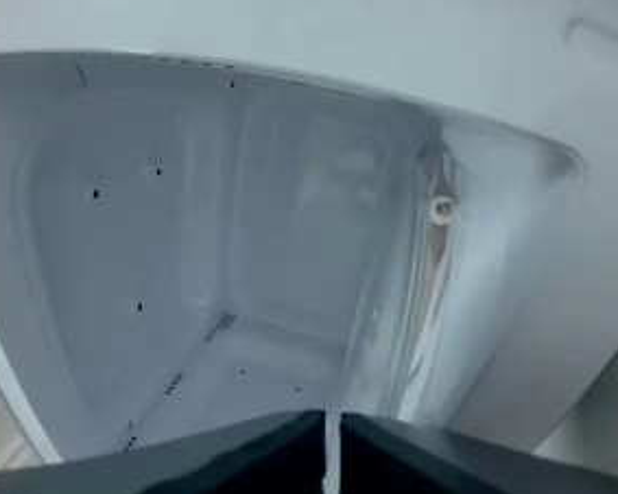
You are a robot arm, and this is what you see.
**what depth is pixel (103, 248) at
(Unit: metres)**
0.196

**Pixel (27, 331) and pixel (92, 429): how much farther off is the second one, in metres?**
0.055

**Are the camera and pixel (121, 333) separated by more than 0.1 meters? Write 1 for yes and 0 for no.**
1

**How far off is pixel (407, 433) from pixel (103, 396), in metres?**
0.216

